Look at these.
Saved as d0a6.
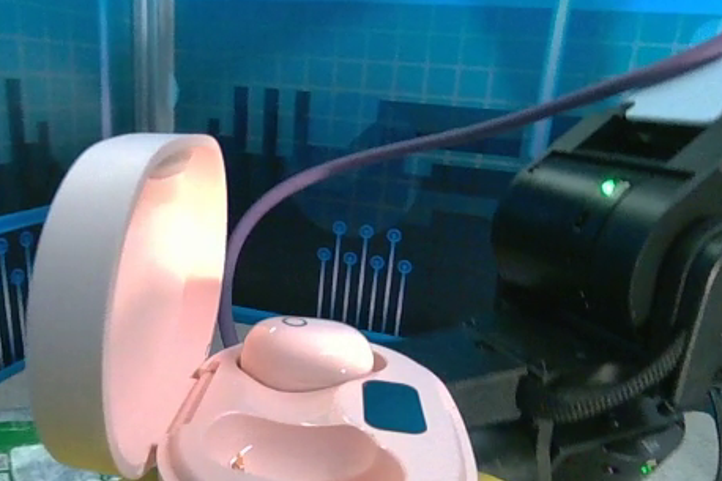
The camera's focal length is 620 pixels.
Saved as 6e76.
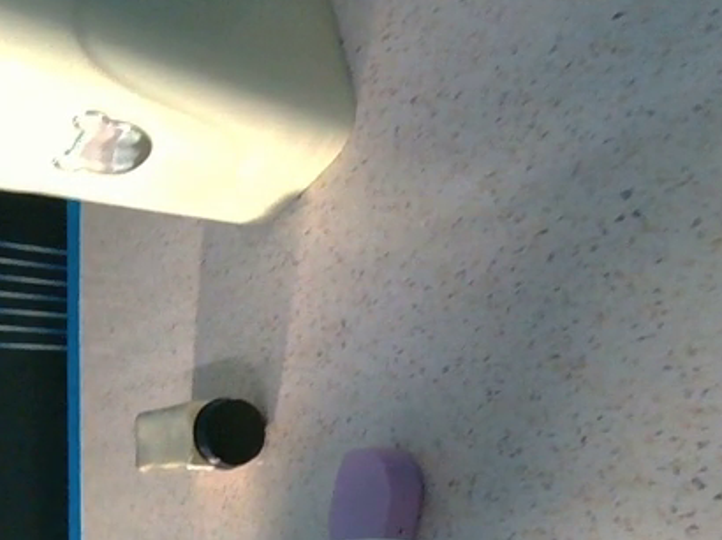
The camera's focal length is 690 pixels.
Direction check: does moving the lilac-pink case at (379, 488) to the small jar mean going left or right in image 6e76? Left.
